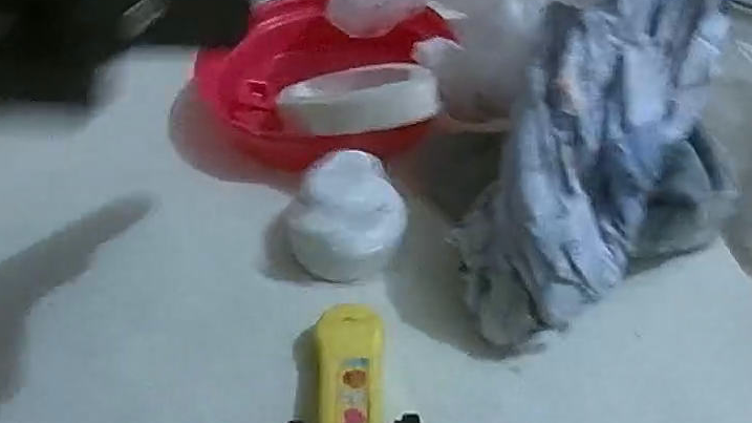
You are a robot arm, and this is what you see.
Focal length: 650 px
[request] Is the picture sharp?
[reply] No, it is blurry, as if the camera was moving.
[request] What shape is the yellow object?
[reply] Long with a rounded end
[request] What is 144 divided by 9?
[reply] 16
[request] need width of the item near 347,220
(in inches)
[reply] 1.2 in
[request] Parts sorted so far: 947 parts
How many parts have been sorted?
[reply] 947 parts
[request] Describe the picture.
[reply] A blurry view of a white surface with a yellow object, a rounded white object, a red container holding a white ring-like item, and a crumpled grey-blue cloth-like item.
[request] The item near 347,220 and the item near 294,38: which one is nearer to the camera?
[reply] the item near 347,220
